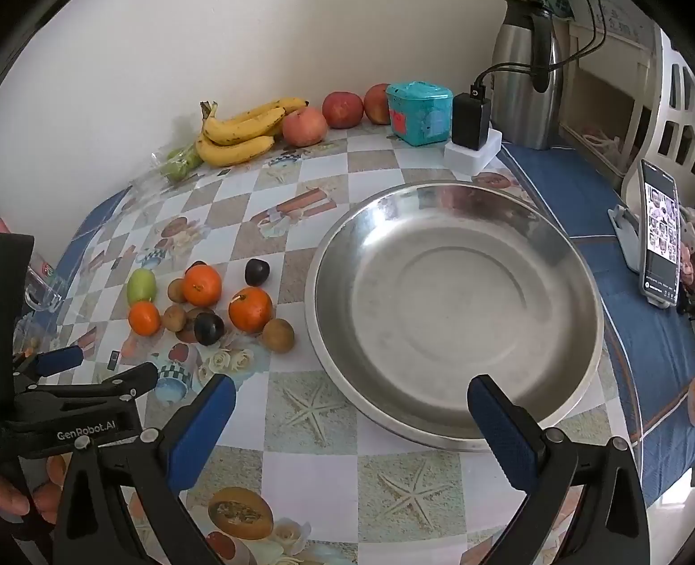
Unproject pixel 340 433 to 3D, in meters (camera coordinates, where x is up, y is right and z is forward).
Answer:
(-0.100, -0.005, 0.162)

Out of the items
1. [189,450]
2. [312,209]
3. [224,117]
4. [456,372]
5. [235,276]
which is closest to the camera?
[189,450]

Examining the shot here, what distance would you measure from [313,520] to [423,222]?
0.871 ft

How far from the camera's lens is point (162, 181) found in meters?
0.483

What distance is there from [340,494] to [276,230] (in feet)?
0.843

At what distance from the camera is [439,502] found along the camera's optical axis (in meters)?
0.121

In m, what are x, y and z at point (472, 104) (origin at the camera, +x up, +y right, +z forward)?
(0.204, 0.141, 0.240)

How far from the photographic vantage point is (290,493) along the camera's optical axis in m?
0.139

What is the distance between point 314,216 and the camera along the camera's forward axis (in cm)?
29.4

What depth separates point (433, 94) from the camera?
0.294 metres

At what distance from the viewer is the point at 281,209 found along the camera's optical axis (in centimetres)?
31.2

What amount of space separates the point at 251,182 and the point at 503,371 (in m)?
0.381

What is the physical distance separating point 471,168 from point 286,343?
29.1cm

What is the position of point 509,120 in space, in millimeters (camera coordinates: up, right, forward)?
(269, 262, 335)

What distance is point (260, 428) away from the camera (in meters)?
0.171

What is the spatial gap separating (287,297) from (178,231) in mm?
233

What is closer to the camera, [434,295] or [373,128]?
[434,295]

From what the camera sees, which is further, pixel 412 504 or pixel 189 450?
pixel 412 504

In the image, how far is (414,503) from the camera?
12.4cm

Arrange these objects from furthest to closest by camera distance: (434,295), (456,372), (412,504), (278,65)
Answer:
1. (278,65)
2. (434,295)
3. (456,372)
4. (412,504)

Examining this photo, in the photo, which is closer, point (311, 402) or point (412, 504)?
point (412, 504)

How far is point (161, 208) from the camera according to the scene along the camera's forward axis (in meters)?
0.393

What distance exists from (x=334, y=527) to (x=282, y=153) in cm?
47.3
